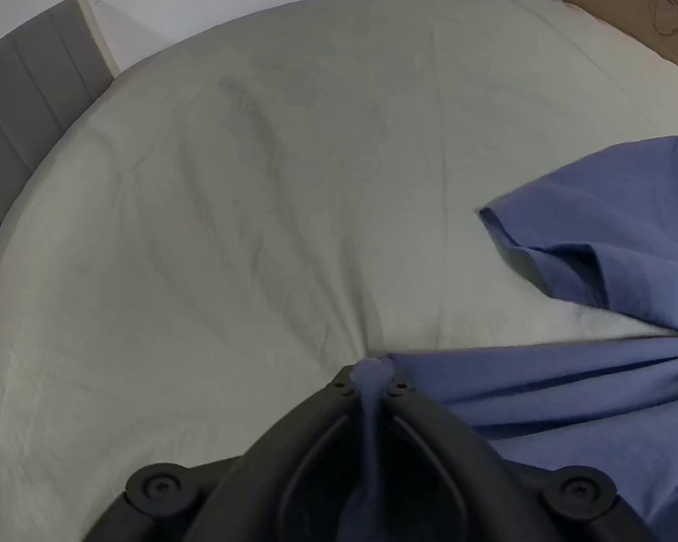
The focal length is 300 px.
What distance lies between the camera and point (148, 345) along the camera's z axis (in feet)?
0.453

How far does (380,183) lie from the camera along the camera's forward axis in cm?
16.1

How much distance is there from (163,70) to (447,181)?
0.618 metres

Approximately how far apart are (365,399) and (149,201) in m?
0.211

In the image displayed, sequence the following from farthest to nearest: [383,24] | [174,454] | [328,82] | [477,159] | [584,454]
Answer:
[383,24]
[328,82]
[477,159]
[174,454]
[584,454]

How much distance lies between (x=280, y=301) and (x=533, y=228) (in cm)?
12.4

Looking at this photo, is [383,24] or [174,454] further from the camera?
[383,24]

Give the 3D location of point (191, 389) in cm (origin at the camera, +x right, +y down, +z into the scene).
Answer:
(-6.9, 5.6, 12.3)

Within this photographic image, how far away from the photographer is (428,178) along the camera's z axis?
156mm

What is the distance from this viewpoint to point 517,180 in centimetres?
14.4

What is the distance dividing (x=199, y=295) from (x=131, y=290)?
57mm

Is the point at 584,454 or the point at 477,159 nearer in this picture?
the point at 584,454

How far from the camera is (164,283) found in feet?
0.513

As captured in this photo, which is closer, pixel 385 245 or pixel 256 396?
pixel 256 396

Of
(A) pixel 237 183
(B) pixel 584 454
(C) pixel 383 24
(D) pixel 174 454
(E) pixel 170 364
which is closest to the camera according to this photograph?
(B) pixel 584 454

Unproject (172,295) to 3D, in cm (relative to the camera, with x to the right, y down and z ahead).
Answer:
(-9.2, 1.5, 15.0)

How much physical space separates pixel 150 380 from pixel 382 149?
18.7cm

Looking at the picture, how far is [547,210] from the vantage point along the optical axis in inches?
4.73

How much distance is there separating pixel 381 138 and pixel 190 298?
0.151 metres

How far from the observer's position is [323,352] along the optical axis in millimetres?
121

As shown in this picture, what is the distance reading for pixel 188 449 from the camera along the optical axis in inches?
4.30

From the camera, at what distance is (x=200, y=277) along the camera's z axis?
153 mm

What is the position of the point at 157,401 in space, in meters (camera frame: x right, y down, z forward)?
(-0.090, 0.065, 0.122)
